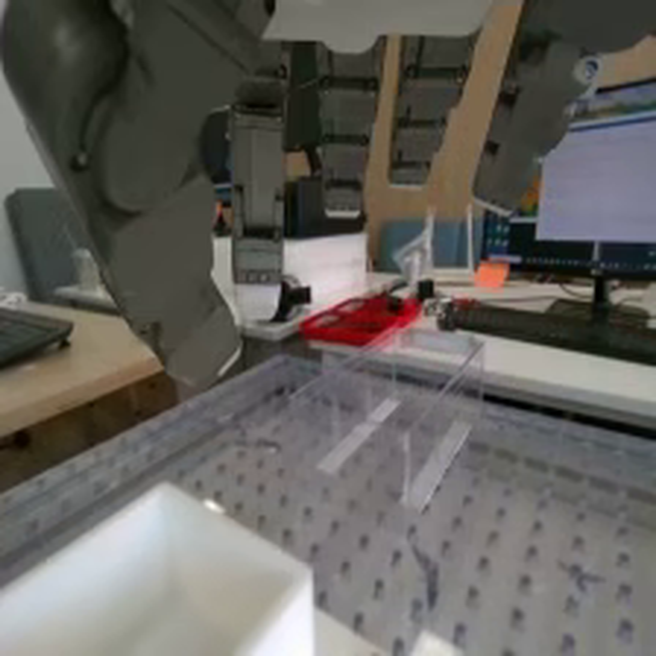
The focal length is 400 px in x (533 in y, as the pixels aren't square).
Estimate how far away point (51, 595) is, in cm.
18.1
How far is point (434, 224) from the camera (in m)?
2.704
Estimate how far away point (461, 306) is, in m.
1.065
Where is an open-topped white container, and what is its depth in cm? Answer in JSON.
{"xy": [165, 575], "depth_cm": 22.4}
